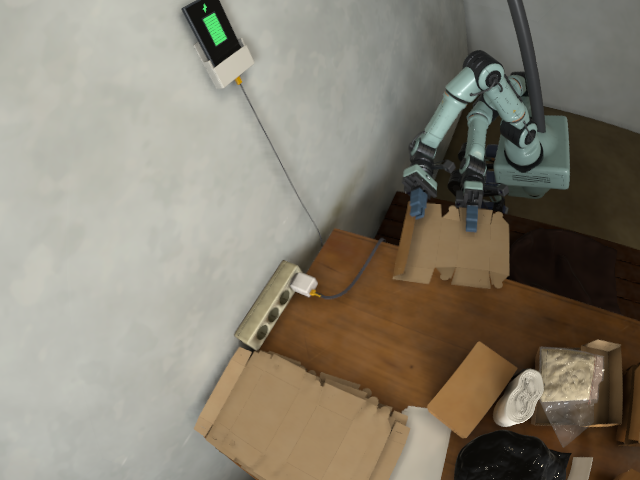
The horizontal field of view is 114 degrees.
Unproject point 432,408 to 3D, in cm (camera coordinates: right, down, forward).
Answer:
(19.8, 29.7, 49.2)

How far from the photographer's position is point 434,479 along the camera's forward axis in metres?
0.45

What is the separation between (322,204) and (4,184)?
28.61 inches

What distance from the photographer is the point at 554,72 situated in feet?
5.63

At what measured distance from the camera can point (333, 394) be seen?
58.7cm

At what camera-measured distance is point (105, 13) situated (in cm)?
28.5

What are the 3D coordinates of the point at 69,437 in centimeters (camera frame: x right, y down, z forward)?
(-43.7, 34.5, 36.7)

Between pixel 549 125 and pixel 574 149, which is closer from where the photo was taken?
pixel 549 125

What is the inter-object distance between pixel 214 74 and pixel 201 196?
20.9cm

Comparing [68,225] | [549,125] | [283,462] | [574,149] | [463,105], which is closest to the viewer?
[68,225]

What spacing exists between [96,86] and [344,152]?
0.68m

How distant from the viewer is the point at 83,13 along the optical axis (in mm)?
260

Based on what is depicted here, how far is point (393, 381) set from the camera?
589 mm

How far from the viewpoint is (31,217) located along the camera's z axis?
0.960 ft

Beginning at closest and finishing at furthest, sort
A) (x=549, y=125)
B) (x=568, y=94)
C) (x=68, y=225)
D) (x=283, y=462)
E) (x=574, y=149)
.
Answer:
(x=68, y=225), (x=283, y=462), (x=549, y=125), (x=574, y=149), (x=568, y=94)

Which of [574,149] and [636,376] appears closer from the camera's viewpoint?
[636,376]

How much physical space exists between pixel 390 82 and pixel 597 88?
6.425 ft

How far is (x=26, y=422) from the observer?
297 millimetres

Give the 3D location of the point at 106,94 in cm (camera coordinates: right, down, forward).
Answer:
(-28.6, -19.5, 33.6)

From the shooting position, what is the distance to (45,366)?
33.2 centimetres

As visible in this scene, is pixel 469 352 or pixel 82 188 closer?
pixel 82 188

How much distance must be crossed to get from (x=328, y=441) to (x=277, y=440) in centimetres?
10.5

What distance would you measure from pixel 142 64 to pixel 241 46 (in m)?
0.19
